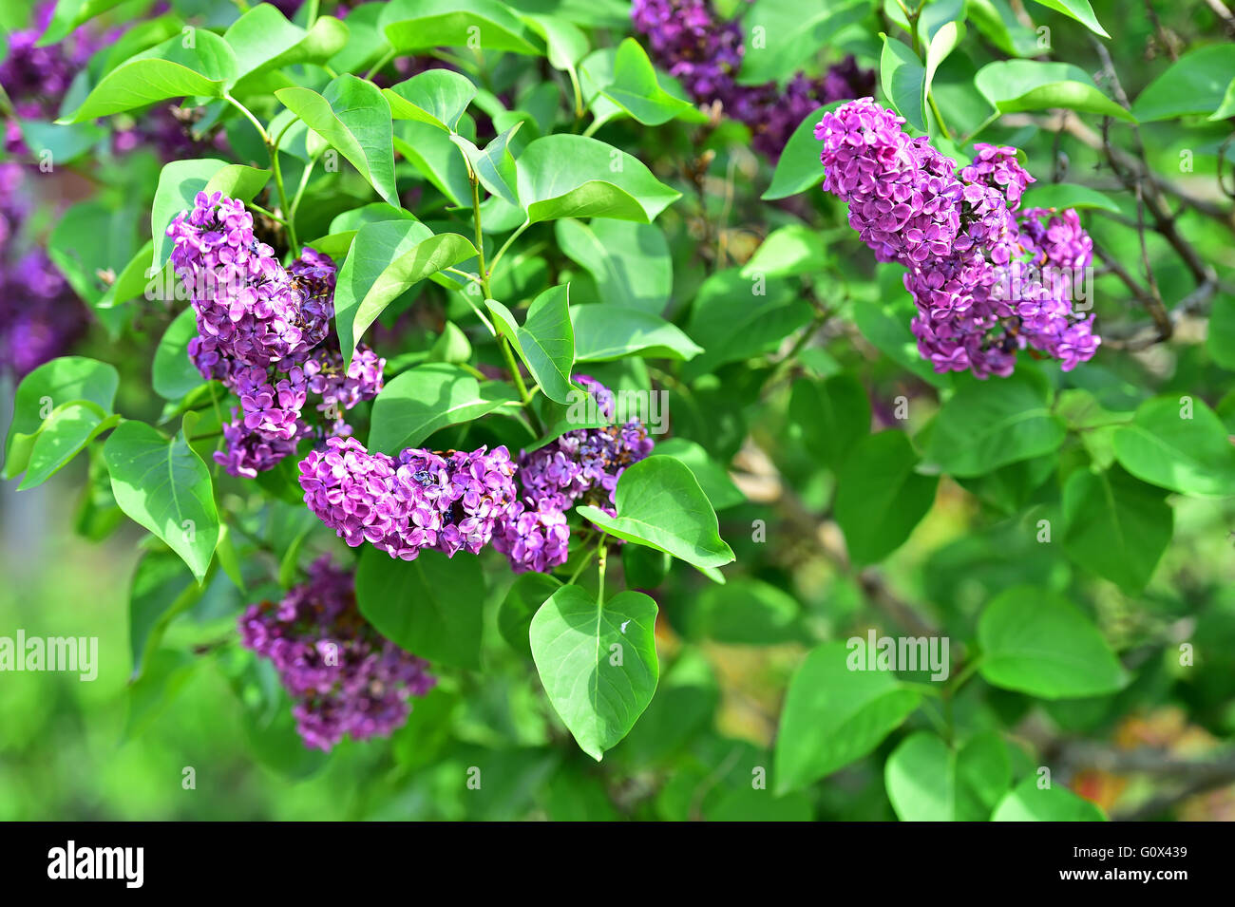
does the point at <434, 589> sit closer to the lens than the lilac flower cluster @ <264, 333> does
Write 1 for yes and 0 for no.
0

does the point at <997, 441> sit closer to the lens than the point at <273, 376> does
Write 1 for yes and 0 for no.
0

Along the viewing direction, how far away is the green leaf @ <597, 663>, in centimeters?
63.9 cm

